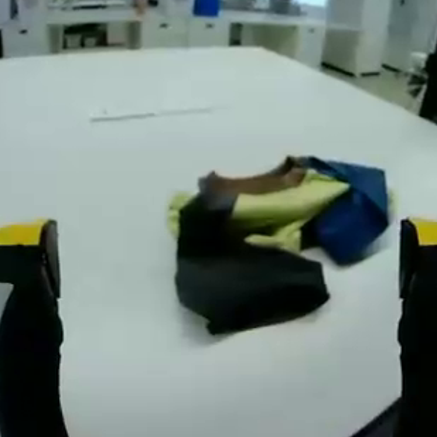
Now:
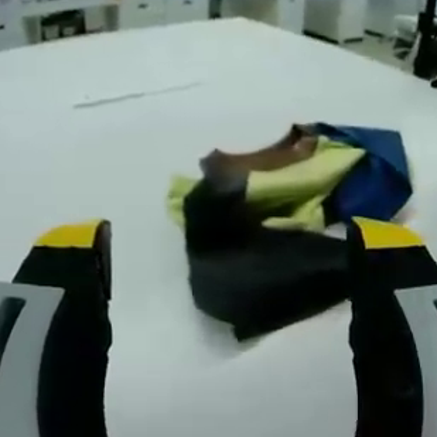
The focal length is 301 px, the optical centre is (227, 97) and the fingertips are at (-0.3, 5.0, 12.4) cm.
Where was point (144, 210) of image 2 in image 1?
[142, 218]
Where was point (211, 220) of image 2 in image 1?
[201, 232]
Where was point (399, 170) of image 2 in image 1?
[378, 205]
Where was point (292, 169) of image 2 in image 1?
[278, 194]
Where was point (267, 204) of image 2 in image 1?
[252, 223]
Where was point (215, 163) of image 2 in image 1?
[211, 183]
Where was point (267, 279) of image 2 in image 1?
[249, 288]
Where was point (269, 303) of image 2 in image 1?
[243, 307]
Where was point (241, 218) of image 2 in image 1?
[227, 233]
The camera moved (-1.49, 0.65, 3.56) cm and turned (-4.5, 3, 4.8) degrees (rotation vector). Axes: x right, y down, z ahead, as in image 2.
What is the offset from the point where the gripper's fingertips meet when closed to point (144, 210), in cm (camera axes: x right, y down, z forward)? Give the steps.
Match in image 1: (142, 218)
Lens distortion: too large to triangulate
Depth ≈ 27.0 cm
Right of the camera ≈ -8.0 cm
Down from the camera ≈ 11.0 cm
Offset = (right, down, depth) - fingertips = (-8.0, 11.0, 27.0) - (-0.3, 5.0, 12.4) = (-7.7, 6.0, 14.6) cm
Is that point where the fingertips would close? no
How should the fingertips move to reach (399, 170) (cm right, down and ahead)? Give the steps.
Match in image 1: (378, 205)
Lens distortion: significant, but it mostly cancels in the depth
With the camera's turn undone = (378, 205) rotated by (4.5, -3, -4.8) degrees = (363, 165)
Disparity in x = 363 - 399 = -36 px
Pixels from centre = 363 - 227 = 136 px
Depth = (focal length * move right - pixels from centre * move ahead) / disparity = (301 * (-1.49) - 136 * 3.56) / (-36) = (-448.49 - 484.16) / (-36) = -932.65 / (-36) = 25.9 cm
Right of the camera ≈ 17.3 cm
Down from the camera ≈ 7.3 cm
Offset = (right, down, depth) - fingertips = (17.3, 7.3, 25.9) - (-0.3, 5.0, 12.4) = (17.6, 2.3, 13.5) cm
Is that point where the fingertips would close? no
